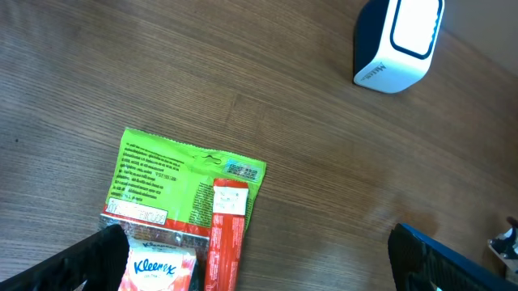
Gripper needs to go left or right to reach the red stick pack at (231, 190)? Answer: left
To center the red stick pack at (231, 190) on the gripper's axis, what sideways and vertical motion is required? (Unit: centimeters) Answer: left: 2.6 centimeters, then down: 7.3 centimeters
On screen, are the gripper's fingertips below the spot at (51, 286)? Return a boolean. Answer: false
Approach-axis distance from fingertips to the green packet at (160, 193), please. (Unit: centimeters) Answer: 11.6 centimeters
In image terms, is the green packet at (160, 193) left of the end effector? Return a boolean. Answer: true
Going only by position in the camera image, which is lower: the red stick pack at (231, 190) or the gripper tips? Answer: the gripper tips
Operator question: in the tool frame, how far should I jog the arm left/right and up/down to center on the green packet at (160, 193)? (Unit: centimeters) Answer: left: 8.6 centimeters, then down: 6.5 centimeters
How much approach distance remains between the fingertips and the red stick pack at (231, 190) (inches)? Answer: 5.2 inches
